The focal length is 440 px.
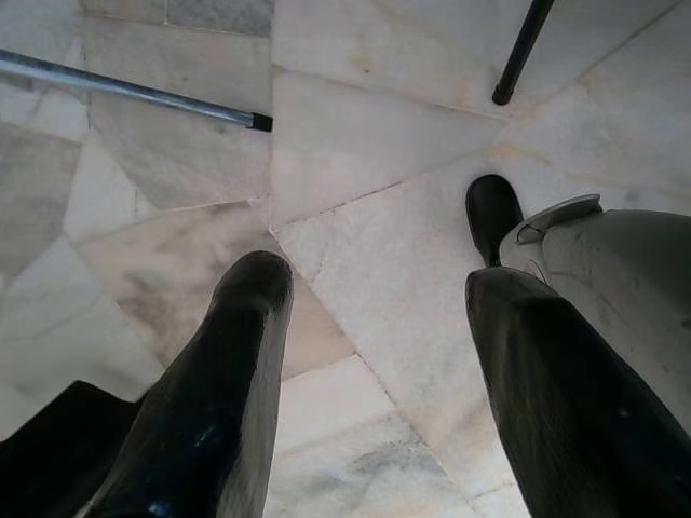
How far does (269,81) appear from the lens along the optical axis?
0.640 meters

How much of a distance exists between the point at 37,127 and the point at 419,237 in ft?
2.161

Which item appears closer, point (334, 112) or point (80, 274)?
point (334, 112)

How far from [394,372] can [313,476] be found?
0.233 meters

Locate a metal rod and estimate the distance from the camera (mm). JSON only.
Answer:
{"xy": [131, 92], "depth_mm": 512}

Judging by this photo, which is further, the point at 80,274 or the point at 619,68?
the point at 80,274

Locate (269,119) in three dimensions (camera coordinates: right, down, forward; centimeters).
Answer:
(-11.6, -20.7, 64.2)

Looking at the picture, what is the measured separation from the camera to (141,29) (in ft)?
2.182

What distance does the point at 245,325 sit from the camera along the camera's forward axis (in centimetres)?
6.7

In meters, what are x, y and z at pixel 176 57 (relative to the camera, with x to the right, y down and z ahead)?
(-0.262, -0.308, 0.661)

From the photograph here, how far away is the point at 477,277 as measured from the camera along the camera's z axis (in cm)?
9.9

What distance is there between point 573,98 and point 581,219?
0.395 m

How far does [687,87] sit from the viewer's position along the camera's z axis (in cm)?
55.2

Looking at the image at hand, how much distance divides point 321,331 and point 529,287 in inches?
24.09

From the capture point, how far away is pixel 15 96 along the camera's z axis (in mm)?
724

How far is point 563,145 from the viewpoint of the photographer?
0.585m

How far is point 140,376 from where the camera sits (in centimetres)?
75.9
